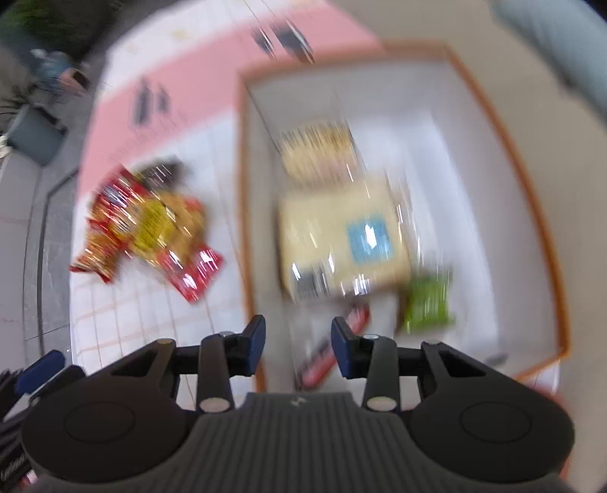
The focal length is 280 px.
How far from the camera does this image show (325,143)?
0.309 meters

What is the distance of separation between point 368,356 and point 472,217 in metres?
0.261

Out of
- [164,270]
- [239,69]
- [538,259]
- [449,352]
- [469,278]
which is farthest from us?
[239,69]

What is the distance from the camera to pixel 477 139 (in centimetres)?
21.6

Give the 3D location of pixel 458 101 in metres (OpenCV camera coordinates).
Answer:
(0.160, -0.157, 0.224)

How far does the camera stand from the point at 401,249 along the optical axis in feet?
0.830

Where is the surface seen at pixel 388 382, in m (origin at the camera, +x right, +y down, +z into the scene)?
(0.022, 0.033, 0.065)

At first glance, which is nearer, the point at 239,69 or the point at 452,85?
the point at 452,85

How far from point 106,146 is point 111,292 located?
0.311 meters

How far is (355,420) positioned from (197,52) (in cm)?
66.9

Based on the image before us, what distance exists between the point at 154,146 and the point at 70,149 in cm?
137.5

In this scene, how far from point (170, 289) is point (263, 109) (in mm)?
240

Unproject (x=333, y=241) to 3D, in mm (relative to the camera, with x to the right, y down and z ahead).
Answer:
(30, -14, 269)

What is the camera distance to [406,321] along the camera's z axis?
25.5 centimetres

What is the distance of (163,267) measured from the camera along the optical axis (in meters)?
0.307

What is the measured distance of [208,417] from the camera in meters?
0.050

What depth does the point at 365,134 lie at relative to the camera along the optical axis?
327 millimetres

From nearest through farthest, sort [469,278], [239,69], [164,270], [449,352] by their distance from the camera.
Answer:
1. [449,352]
2. [469,278]
3. [164,270]
4. [239,69]

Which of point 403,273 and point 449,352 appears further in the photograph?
point 403,273

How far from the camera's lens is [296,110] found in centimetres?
28.5

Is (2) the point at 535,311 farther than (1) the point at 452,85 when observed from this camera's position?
No

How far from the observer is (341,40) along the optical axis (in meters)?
0.396

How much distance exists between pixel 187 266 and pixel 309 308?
0.478ft
